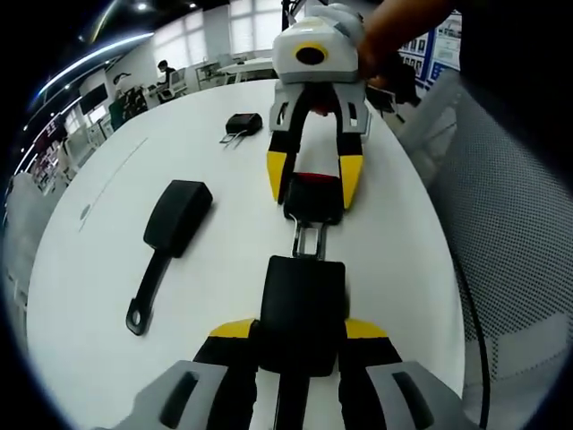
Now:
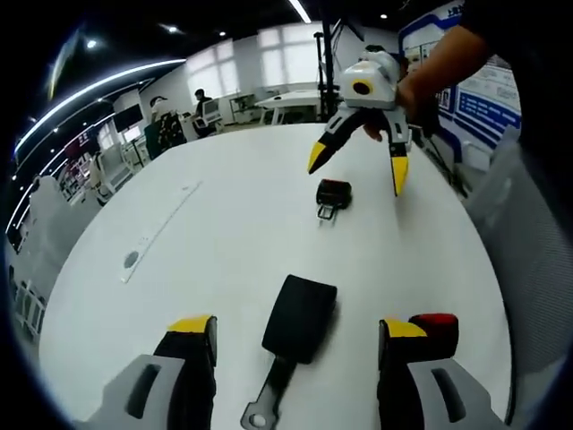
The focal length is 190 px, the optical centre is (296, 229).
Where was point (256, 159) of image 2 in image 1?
[196, 111]
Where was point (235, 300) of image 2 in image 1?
[145, 214]
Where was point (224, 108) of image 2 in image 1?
[190, 78]
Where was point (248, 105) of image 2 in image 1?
[214, 72]
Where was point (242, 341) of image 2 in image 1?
[141, 245]
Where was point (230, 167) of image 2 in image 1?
[173, 121]
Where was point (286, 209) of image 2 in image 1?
[204, 142]
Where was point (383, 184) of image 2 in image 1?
hidden
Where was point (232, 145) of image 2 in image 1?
[181, 105]
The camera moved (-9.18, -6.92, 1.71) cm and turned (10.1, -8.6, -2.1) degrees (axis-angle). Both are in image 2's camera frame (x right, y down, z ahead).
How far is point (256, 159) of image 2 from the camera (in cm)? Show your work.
Same point in image 1: (196, 111)
Lens distortion: too large to triangulate
Depth by eye ≈ 45.8 cm
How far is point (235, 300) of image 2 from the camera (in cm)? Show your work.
Same point in image 1: (145, 214)
Lens distortion: too large to triangulate
Depth by eye ≈ 19.2 cm
